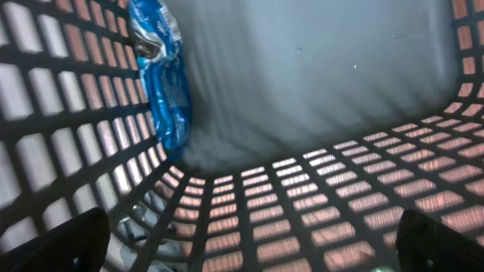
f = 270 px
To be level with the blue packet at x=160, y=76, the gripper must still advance 7.8 in.
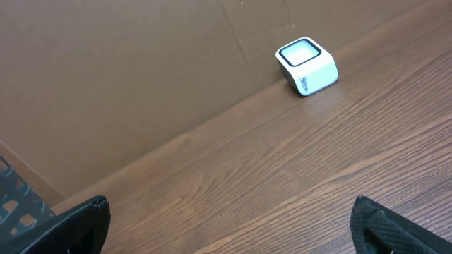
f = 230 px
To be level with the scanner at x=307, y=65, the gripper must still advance 16.2 in.
